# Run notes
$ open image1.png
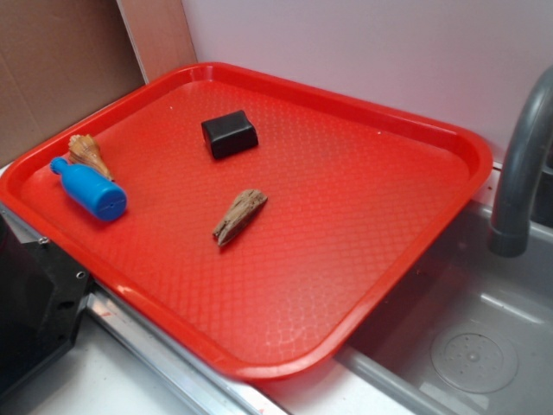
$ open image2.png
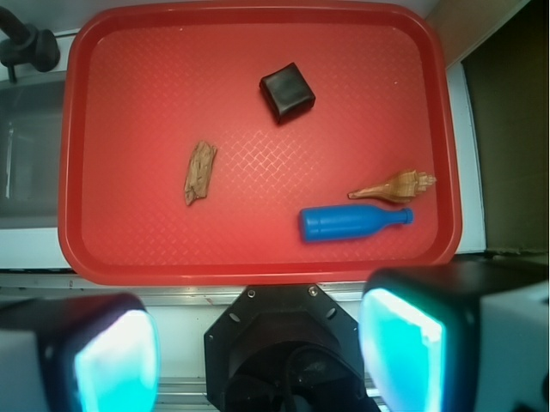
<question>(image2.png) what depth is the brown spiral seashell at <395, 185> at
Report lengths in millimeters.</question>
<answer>about 276mm</answer>
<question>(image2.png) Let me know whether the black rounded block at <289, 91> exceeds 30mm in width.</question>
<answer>yes</answer>
